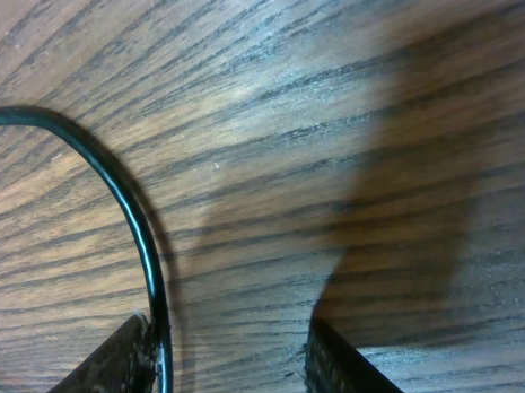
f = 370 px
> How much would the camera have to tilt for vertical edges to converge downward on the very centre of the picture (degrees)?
26
